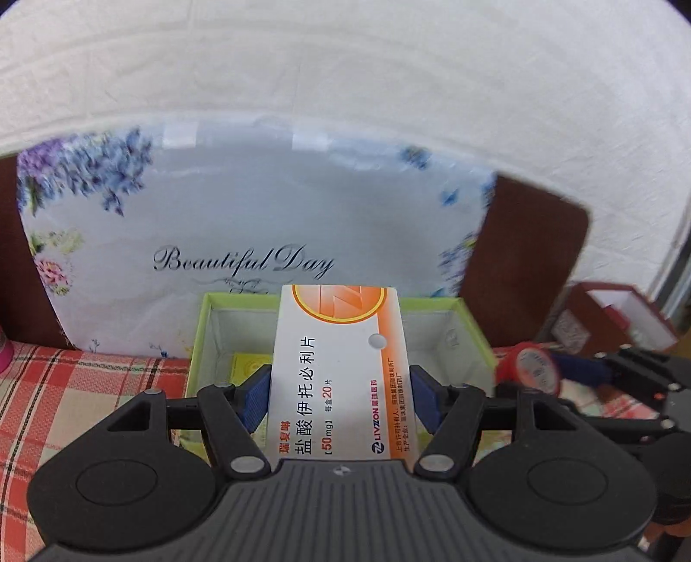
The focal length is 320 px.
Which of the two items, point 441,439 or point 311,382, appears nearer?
point 441,439

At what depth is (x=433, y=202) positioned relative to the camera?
28.9cm

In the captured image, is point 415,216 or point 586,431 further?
point 415,216

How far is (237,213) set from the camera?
25.8 centimetres

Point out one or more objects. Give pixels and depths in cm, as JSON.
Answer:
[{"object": "floral board", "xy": [242, 242], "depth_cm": 27.4}]

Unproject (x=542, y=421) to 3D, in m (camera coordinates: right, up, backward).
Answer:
(0.061, -0.039, -0.078)

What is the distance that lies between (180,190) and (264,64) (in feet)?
0.413

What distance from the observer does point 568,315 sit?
44.4 cm

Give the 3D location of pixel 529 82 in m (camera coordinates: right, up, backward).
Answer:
(0.199, 0.223, -0.243)

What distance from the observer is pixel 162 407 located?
0.260ft

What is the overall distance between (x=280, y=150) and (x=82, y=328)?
308mm

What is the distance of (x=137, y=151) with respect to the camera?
0.204 meters

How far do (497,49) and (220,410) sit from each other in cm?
35.8

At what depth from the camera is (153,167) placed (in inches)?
8.49

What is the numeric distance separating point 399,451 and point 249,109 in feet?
0.860

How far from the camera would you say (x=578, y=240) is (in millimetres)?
359

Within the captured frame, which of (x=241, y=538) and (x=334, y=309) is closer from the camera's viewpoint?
(x=241, y=538)

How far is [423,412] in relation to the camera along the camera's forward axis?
120 mm
